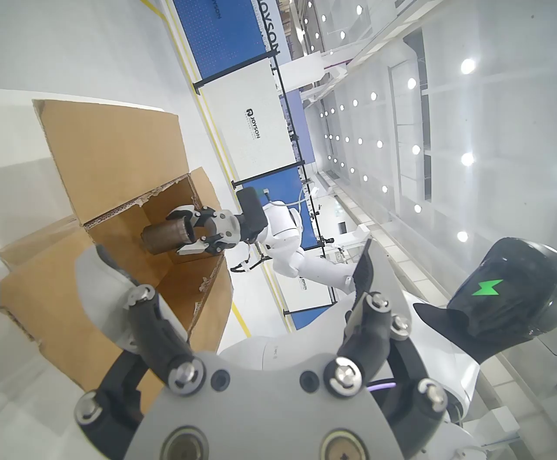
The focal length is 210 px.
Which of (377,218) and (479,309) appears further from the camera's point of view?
(377,218)

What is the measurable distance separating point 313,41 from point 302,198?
6.177 m

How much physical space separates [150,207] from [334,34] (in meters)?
8.042

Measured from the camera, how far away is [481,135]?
354.2cm

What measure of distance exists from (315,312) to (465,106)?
4.866 metres

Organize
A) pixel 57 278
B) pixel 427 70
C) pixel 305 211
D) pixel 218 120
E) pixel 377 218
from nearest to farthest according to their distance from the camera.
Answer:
1. pixel 57 278
2. pixel 218 120
3. pixel 305 211
4. pixel 427 70
5. pixel 377 218

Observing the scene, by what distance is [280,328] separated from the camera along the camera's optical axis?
376.0cm

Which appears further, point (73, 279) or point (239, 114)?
point (239, 114)

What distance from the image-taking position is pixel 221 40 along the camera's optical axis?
7.857ft

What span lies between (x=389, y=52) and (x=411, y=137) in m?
2.202

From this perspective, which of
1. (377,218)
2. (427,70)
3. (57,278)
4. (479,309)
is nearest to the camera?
(57,278)

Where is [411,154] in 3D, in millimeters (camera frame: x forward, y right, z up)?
(5272, 3779, 2055)

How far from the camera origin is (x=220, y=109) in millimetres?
2779

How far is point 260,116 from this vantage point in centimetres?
275.5

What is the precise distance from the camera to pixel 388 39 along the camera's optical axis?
14.675 feet

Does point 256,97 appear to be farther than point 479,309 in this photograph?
Yes

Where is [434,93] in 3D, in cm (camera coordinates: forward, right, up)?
(416.9, 361.9, 300.3)

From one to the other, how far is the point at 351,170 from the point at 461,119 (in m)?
4.142

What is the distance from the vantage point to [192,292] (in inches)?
17.49

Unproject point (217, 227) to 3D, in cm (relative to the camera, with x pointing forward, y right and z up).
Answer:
(38.6, -8.9, 1.2)

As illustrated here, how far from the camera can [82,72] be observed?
1090 mm

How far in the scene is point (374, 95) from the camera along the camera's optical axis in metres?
5.842

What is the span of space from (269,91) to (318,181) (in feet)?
18.349
